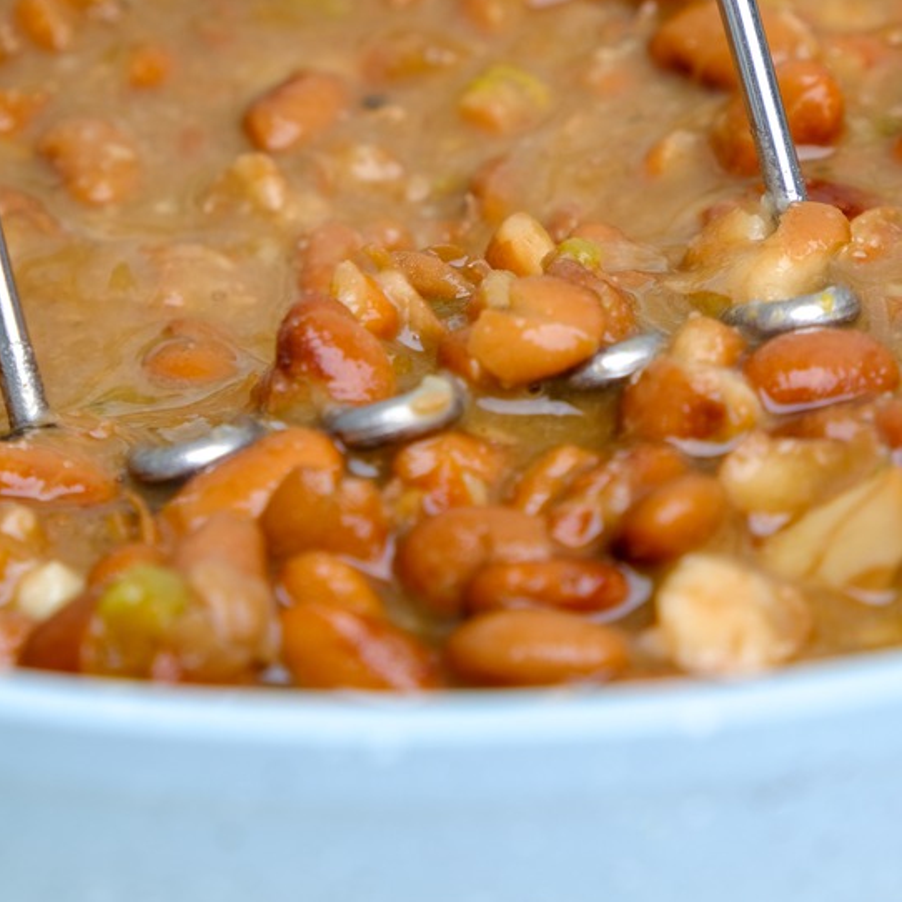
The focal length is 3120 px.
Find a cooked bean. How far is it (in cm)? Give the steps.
Location: (535, 649)
Edge pixels: (446, 649), (628, 649)
Apparent span = 628 − 446 = 182 px
True span ≈ 1.4 cm
Depth = focal length × true span / apparent span = 3120 × 1.4 / 182 = 24.0 cm
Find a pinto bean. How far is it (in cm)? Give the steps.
Location: (250, 478)
Edge pixels: (165, 518), (330, 440)
Apparent span = √((330 − 165)² + (518 − 440)²) = 183 px
True span ≈ 1.6 cm
Depth = focal length × true span / apparent span = 3120 × 1.6 / 183 = 27.3 cm
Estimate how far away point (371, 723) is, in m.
0.220
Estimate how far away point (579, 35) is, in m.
0.353
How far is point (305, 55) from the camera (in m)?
0.353
